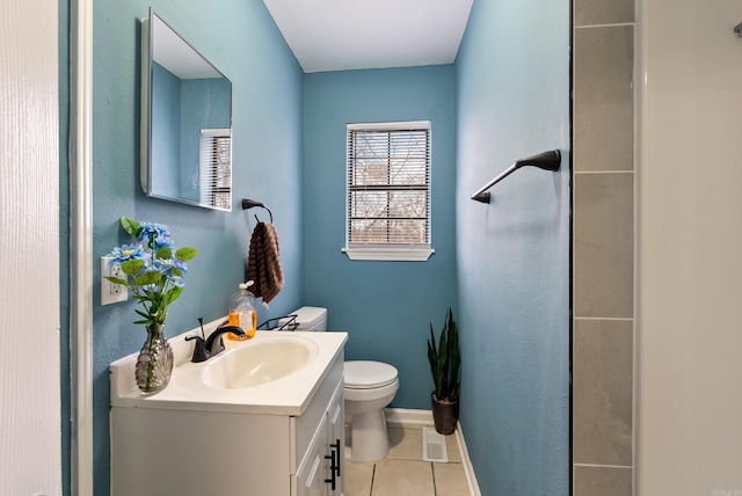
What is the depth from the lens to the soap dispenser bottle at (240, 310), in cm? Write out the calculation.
Opposite edges: (242, 282), (242, 340)
Real size across the line of sight: about 24.2 cm
Size in the image = 340 - 282 = 58 px
Focal length: about 340 px
Distance from the camera = focal length * real size / size in the image = 340 * 24.2 / 58 = 141.9 cm
